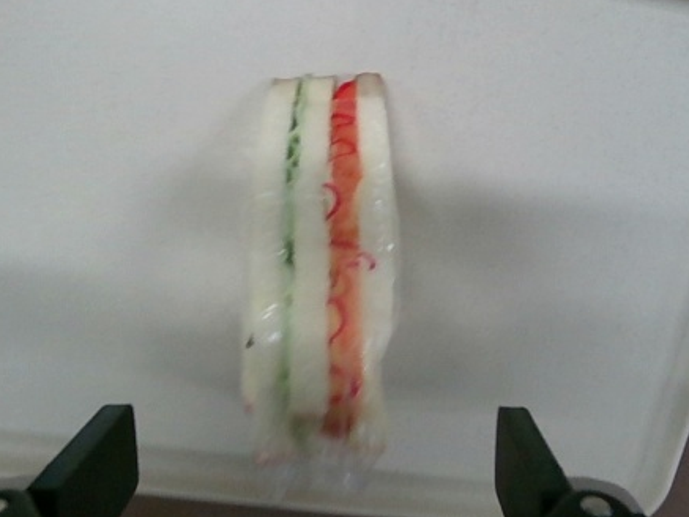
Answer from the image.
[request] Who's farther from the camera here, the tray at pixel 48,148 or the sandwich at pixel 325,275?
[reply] the tray
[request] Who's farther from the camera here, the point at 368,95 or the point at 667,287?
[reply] the point at 667,287
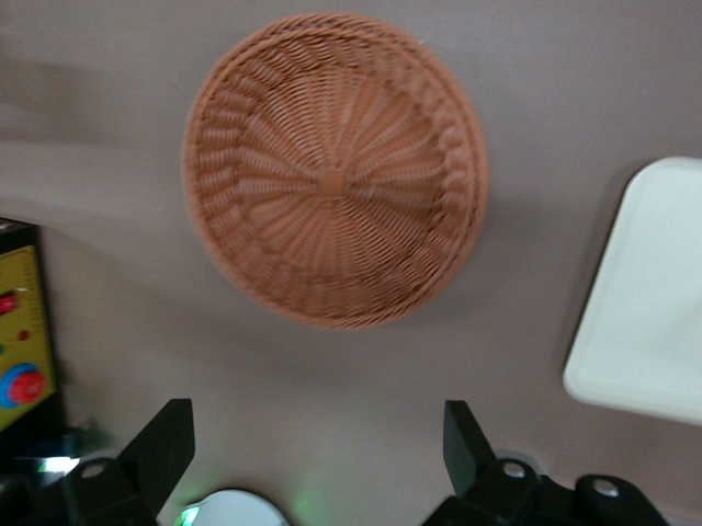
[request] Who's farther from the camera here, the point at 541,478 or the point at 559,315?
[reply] the point at 559,315
